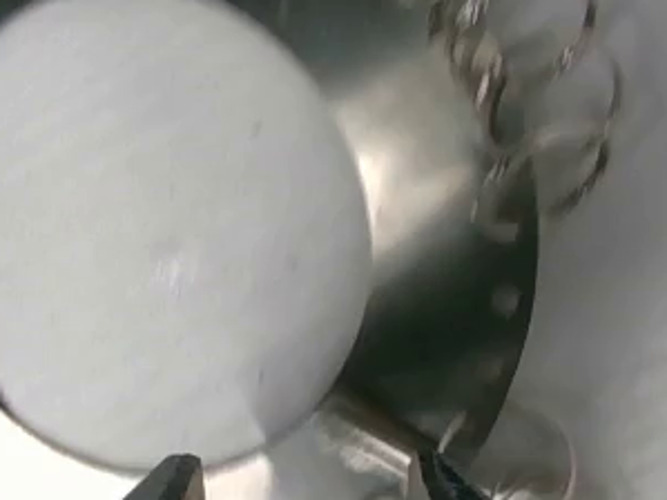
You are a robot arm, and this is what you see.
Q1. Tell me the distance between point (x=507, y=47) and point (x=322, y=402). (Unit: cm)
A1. Straight line: 6.7 centimeters.

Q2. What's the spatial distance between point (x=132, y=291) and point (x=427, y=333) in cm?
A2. 5.4 centimeters

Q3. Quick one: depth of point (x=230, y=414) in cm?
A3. Looks like 17.3 centimeters.

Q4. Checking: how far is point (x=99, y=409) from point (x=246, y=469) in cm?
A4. approx 3.0 centimeters

